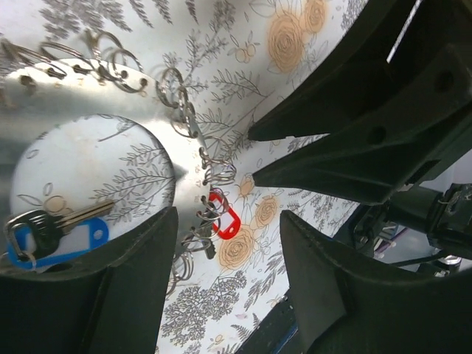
Q1. Would a gripper moving from the red key tag at (230, 220) to the blue tag at (91, 234) need to go rightward in the frame?
A1. no

Q2. Poking the blue tag at (91, 234) so it moves away from the image's vertical centre line: right or left side?
A2. right

